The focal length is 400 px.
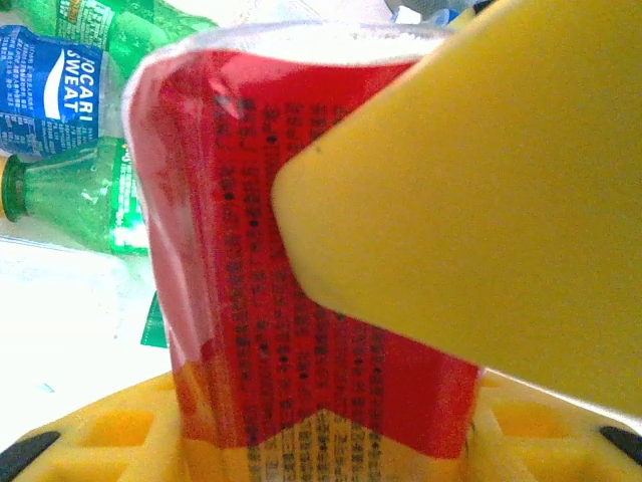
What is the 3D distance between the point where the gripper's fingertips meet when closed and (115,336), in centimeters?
11.1

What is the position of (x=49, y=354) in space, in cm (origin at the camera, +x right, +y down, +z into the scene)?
(-10.4, 4.4, 14.9)

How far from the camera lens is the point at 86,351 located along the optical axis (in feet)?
0.510

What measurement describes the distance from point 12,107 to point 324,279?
0.698 feet

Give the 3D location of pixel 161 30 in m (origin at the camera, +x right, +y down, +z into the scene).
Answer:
(-0.095, -0.124, 0.230)

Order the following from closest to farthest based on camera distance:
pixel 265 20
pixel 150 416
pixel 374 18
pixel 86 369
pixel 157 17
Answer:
1. pixel 150 416
2. pixel 86 369
3. pixel 157 17
4. pixel 265 20
5. pixel 374 18

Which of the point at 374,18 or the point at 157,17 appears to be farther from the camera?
the point at 374,18

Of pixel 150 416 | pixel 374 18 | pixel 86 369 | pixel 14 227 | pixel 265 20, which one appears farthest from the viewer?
pixel 374 18

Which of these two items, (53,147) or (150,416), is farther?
(53,147)

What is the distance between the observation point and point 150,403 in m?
0.072

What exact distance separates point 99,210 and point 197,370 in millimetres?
156

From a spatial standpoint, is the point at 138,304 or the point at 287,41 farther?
the point at 138,304

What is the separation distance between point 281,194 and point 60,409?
0.658 feet

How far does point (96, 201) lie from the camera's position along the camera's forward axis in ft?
0.588

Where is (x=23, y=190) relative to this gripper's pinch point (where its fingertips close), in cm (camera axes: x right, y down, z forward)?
(-14.1, -5.8, 8.9)

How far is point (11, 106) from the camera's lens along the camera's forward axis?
18.5 cm

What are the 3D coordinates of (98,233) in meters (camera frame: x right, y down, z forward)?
(-0.105, -0.003, 0.185)

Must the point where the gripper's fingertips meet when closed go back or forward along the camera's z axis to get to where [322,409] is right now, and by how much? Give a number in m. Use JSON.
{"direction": "back", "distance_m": 0.038}

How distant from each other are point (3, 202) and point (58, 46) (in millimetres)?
82

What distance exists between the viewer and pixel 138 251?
0.195 metres

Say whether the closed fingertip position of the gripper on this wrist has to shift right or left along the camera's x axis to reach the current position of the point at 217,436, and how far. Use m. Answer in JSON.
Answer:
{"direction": "left", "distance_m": 0.017}

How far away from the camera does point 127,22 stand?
8.83 inches

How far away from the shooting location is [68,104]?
0.192 m

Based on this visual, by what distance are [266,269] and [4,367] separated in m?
0.151

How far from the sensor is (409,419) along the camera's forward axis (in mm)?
55

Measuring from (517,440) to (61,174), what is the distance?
0.669ft

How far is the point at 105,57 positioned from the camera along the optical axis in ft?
0.687
